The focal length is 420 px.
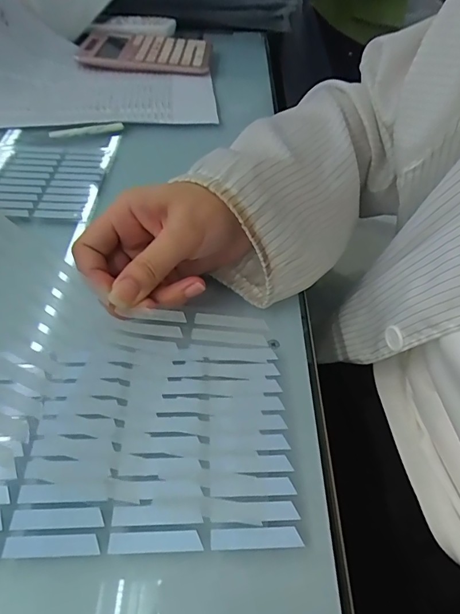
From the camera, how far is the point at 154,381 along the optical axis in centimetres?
25.1

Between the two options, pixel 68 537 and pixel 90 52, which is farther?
pixel 90 52

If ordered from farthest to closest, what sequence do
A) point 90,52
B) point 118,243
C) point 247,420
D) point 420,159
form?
point 90,52
point 420,159
point 118,243
point 247,420

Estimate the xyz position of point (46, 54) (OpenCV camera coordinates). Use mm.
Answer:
(-251, -344, 574)

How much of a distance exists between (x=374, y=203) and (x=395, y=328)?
0.147m

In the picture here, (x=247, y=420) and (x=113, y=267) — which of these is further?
(x=113, y=267)

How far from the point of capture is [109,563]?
0.190 m

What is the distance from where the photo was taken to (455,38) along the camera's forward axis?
25.9 centimetres

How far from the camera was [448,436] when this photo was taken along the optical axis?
26.7 centimetres

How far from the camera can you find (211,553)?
19.5 centimetres

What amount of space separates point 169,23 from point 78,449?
642mm

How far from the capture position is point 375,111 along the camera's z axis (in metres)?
0.345

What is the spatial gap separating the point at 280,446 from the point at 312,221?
6.06 inches

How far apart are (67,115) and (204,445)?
0.421 meters

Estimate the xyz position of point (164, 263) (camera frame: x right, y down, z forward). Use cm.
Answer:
(-3.9, -2.6, 25.0)

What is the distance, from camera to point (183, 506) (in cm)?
20.5

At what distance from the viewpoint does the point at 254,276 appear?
1.025 ft

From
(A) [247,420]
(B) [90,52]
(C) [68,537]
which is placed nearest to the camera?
(C) [68,537]

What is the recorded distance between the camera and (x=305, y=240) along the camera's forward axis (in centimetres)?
28.9

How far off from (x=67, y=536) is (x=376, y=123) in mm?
366

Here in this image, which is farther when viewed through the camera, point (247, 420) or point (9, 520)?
point (247, 420)

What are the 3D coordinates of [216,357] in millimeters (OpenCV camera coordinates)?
(-9, 33, 277)

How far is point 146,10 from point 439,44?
1.708 feet
